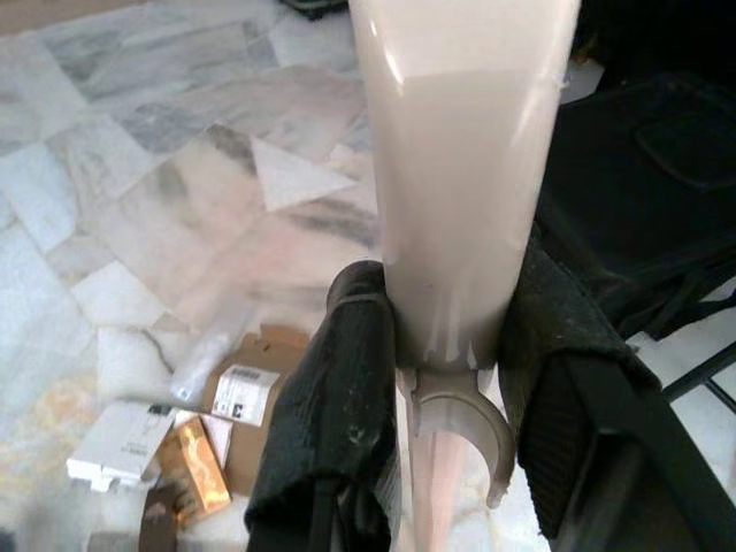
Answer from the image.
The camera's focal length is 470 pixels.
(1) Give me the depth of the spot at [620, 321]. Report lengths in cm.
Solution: 74.4 cm.
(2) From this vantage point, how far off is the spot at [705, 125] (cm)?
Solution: 82.6 cm.
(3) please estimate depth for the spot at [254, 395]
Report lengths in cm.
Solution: 72.5 cm.
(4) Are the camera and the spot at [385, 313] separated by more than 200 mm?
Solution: No.
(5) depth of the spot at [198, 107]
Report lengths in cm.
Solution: 120.1 cm.
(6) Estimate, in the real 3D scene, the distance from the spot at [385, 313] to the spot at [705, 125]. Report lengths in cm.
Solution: 99.8 cm.
